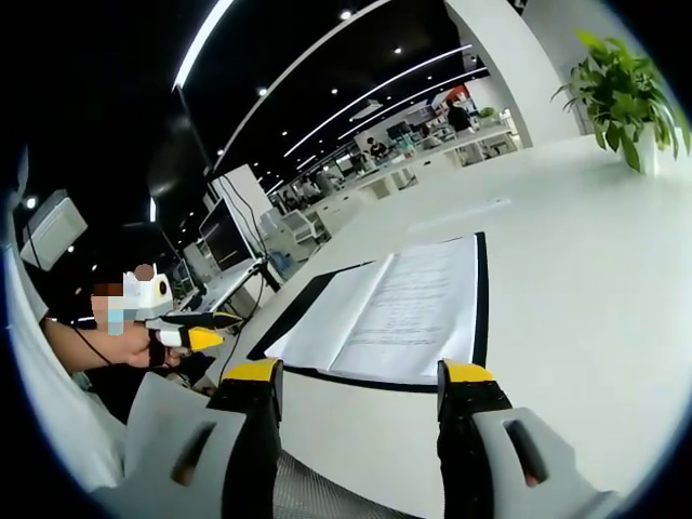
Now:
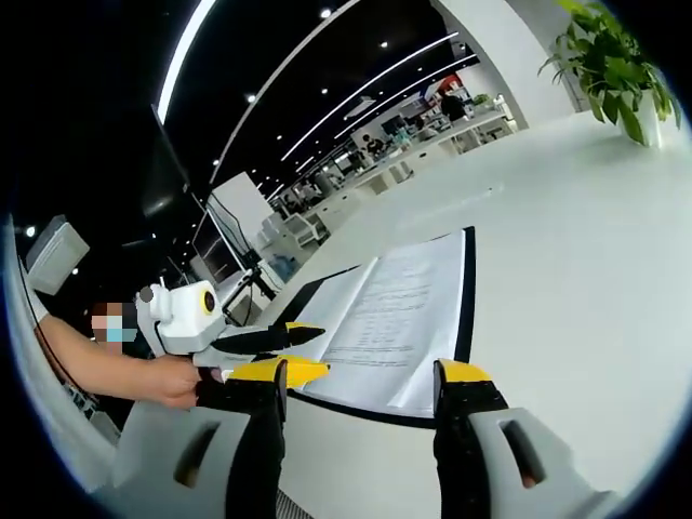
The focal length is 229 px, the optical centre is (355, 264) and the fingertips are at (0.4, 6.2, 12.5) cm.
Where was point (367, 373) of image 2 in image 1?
[396, 351]
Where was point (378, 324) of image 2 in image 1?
[403, 310]
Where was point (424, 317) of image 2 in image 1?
[447, 304]
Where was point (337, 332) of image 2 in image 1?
[361, 317]
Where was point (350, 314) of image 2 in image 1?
[372, 302]
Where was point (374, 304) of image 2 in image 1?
[397, 293]
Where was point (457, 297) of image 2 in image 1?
[474, 292]
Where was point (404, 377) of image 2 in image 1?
[434, 352]
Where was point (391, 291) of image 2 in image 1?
[413, 283]
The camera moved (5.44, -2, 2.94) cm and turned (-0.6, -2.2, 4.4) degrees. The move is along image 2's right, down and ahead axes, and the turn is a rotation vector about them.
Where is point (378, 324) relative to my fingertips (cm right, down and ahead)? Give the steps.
Same point in image 1: (403, 310)
Lens distortion: small
With the camera's turn undone = (403, 310) rotated by (0.6, 2.2, -4.4) degrees = (415, 304)
Disparity in x = 415 - 378 = 37 px
Pixels from centre = 415 - 355 = 60 px
Depth = (focal length × move right - pixels from centre × move ahead) / disparity = (229 × 5.44 - 60 × 2.94) / 37 = (1245.76 - 176.4) / 37 = 1069.36 / 37 = 28.9 cm
Right of the camera ≈ 3.0 cm
Down from the camera ≈ 7.8 cm
From the fingertips = (right, down, depth) - fingertips = (3.0, 7.8, 28.9) - (0.4, 6.2, 12.5) = (2.6, 1.6, 16.4) cm
Between the fingers? no
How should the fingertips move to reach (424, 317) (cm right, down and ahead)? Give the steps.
Same point in image 1: (447, 304)
Lens distortion: too large to triangulate
Estimated depth ≈ 24.6 cm
Right of the camera ≈ 7.8 cm
Down from the camera ≈ 6.0 cm
From the fingertips = (right, down, depth) - fingertips = (7.8, 6.0, 24.6) - (0.4, 6.2, 12.5) = (7.4, -0.2, 12.1) cm
Between the fingers? no
